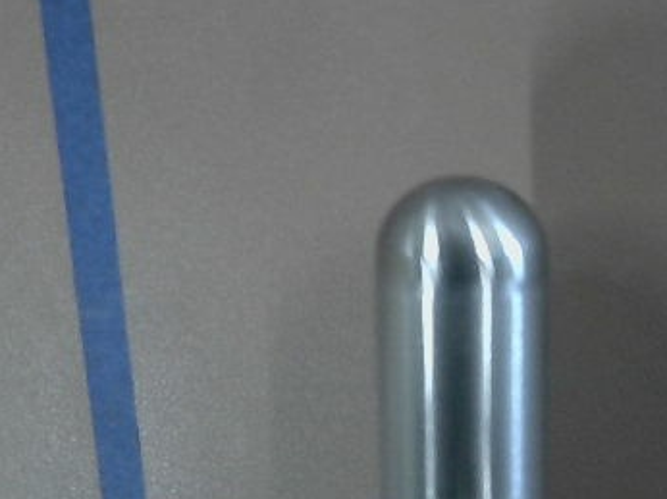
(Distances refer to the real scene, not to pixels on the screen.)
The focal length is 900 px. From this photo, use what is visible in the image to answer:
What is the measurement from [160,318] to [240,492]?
4.0 centimetres

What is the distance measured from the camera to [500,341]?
0.476 ft

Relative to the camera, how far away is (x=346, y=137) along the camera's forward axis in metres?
0.16

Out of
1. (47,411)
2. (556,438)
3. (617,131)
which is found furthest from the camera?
(47,411)

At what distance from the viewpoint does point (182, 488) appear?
0.631 ft

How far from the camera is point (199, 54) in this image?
0.16m

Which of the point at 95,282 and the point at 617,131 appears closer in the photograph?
the point at 617,131

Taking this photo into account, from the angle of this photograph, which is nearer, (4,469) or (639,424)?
(639,424)

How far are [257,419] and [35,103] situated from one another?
2.94 inches

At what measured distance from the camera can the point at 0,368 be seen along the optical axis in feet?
0.63

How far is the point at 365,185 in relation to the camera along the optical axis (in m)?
0.16

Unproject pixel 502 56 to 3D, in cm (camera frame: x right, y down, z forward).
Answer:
(2.9, -3.3, 14.9)

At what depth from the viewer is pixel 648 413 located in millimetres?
163

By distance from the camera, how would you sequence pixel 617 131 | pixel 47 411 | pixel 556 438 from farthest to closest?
pixel 47 411 > pixel 556 438 > pixel 617 131

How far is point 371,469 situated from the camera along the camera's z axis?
0.18 metres

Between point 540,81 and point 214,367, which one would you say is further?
point 214,367

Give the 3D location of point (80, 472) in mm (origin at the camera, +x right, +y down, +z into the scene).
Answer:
(-53, 47, 197)

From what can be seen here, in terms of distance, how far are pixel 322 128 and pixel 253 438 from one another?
6.6cm

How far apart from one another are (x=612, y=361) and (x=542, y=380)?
17 millimetres

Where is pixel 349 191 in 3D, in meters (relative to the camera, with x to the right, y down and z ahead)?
(0.003, -0.011, 0.163)

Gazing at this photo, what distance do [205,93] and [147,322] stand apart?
48 millimetres

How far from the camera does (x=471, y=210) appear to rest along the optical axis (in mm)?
149
